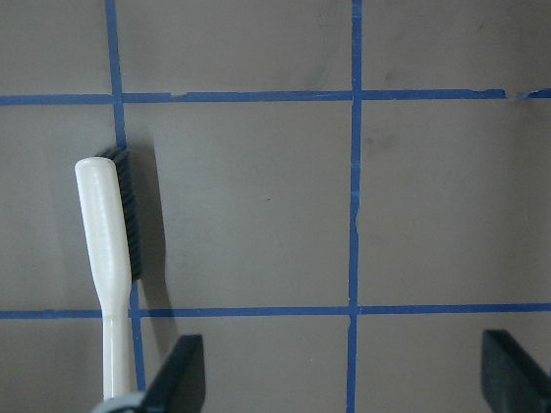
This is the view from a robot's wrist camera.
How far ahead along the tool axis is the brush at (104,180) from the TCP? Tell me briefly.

Looks like 0.27m.

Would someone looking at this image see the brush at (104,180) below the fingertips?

No.

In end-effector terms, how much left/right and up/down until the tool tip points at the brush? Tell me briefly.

Adjust 0.20m to the left and 0.03m up.

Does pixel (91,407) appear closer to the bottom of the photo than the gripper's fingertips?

Yes.

